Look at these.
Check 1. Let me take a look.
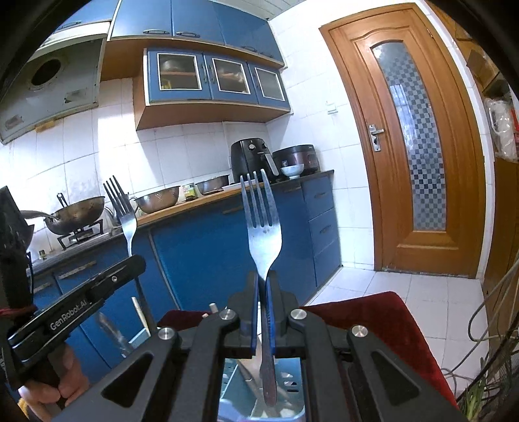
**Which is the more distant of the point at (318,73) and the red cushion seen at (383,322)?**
the point at (318,73)

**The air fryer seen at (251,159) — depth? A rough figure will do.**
approx. 112 cm

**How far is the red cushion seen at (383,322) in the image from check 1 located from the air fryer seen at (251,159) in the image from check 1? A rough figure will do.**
approx. 104 cm

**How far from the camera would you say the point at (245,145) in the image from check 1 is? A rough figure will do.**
approx. 110 cm

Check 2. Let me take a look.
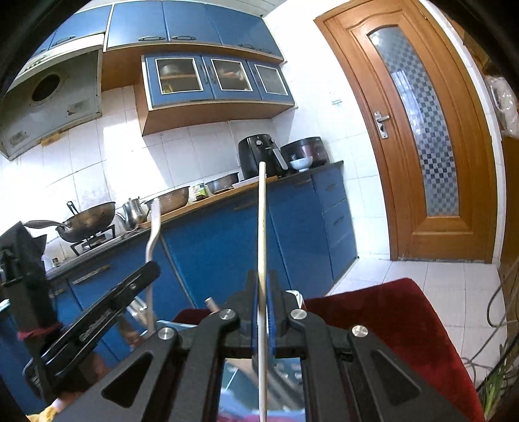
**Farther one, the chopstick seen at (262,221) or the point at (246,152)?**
the point at (246,152)

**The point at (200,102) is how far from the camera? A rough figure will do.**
approx. 89 cm

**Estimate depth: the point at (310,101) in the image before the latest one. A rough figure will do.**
approx. 127 cm

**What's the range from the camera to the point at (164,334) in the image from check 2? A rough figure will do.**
approx. 6 cm

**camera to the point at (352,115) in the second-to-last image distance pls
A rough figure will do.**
approx. 111 cm

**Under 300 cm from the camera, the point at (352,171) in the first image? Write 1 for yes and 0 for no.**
1

